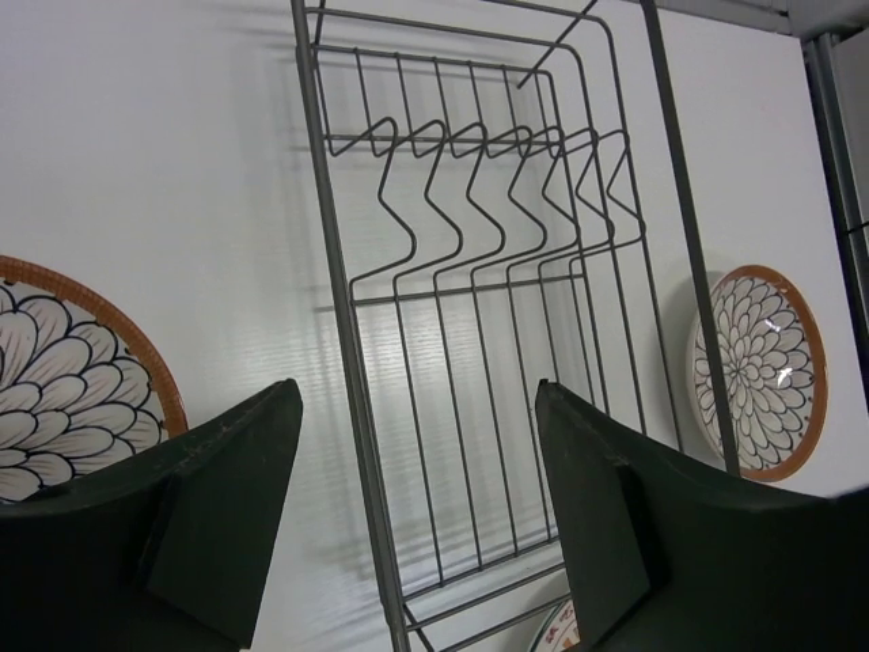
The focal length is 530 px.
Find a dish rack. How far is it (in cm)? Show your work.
Position in the image: (484, 223)
Endpoints: (455, 26), (546, 611)
Apparent span = √((546 - 455)² + (611 - 26)²) = 592 px
Actual span ≈ 45.3 cm
Depth = focal length · actual span / apparent span = 530 · 45.3 / 592 = 40.6 cm
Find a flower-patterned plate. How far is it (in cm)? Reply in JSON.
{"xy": [770, 345], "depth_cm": 54.7}
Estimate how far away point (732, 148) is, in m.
0.570
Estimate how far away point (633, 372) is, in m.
0.440
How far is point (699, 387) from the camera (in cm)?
50.4
